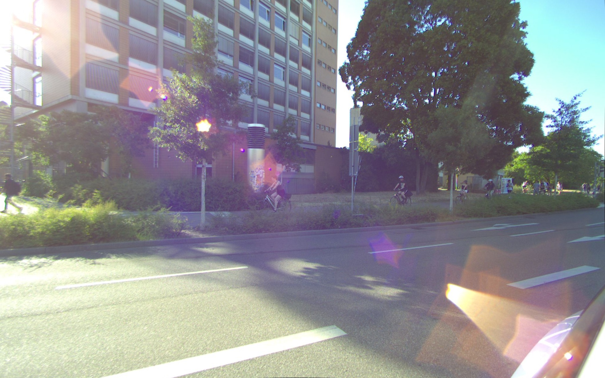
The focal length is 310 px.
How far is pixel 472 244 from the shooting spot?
27.1ft

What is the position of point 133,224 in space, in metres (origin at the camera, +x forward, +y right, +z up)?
(8.15, -4.31, -0.99)

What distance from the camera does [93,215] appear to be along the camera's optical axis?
7834mm

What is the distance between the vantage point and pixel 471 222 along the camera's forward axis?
13.1 meters

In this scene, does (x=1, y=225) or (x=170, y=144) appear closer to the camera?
(x=1, y=225)

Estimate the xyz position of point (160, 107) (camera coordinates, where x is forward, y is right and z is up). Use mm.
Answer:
(8451, -3734, 2033)

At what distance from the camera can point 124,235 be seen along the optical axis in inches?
322

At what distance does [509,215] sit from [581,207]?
9415mm

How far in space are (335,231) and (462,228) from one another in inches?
192

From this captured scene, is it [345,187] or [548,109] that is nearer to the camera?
[548,109]

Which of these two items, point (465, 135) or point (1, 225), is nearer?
point (1, 225)

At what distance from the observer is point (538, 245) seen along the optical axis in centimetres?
806

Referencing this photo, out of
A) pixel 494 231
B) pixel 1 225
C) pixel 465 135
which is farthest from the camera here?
pixel 465 135

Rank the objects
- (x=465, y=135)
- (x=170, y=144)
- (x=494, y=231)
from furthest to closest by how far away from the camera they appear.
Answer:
(x=465, y=135) → (x=494, y=231) → (x=170, y=144)

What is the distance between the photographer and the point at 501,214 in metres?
15.9

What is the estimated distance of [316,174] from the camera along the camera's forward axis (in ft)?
105

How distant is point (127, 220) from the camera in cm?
819

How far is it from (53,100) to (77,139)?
934cm

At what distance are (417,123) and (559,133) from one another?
28.4 feet

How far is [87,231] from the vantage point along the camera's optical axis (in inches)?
310

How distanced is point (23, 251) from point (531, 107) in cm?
3097

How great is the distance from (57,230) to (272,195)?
7744 mm

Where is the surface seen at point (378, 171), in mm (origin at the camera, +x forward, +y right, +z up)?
(37847, 9727, 1564)
